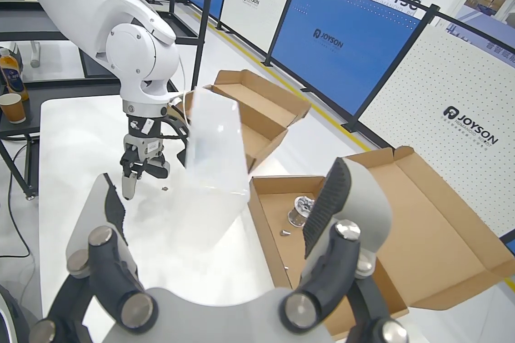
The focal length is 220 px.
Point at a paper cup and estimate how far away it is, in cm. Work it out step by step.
Location: (8, 106)
Opposite edges: (7, 93), (14, 123)
Span in the image = √((14 − 7)² + (123 − 93)²) = 31 px
True span ≈ 11.3 cm
Depth = focal length × true span ÷ span in the image = 220 × 11.3 ÷ 31 = 80.2 cm
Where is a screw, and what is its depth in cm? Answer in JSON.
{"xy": [282, 231], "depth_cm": 47.4}
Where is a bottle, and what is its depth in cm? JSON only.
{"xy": [11, 73], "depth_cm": 80.4}
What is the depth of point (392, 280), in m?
0.364
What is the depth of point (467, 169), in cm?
138.2
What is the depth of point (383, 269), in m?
0.379
